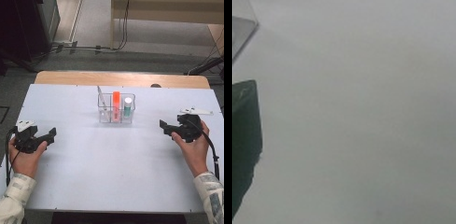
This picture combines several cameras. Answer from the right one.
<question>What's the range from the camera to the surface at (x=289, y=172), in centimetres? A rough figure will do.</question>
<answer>17 cm</answer>
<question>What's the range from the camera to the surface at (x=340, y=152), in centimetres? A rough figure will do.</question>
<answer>17 cm</answer>
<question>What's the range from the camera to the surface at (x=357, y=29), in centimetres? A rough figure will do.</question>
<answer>22 cm</answer>
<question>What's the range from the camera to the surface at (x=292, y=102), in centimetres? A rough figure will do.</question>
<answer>19 cm</answer>
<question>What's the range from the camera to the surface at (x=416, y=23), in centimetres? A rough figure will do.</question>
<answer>22 cm</answer>
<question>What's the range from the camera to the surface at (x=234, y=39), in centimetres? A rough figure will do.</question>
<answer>22 cm</answer>
